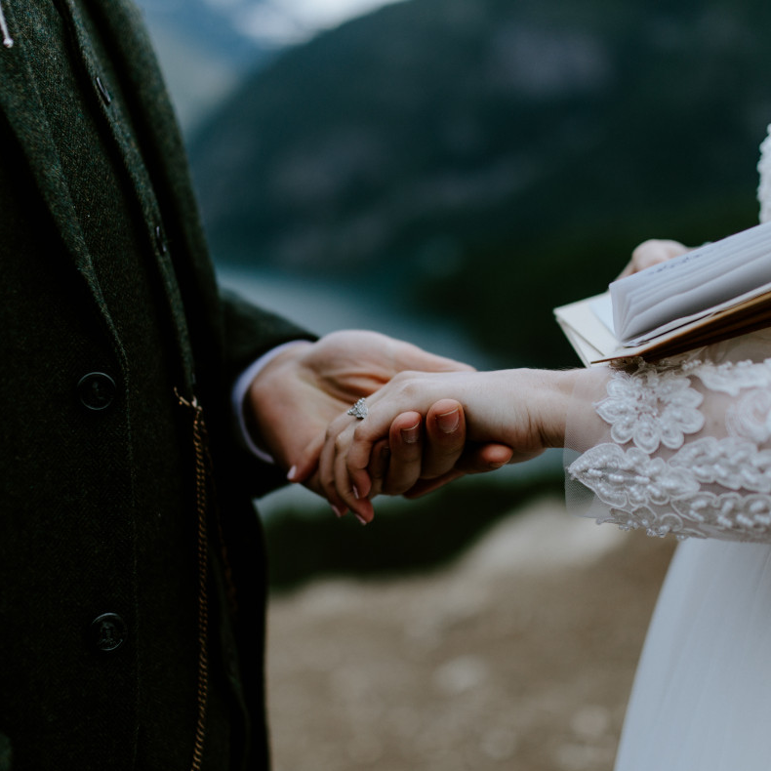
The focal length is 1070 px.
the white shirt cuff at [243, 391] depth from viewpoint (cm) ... 69
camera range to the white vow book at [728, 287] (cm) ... 50
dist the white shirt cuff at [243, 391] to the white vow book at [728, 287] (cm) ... 32
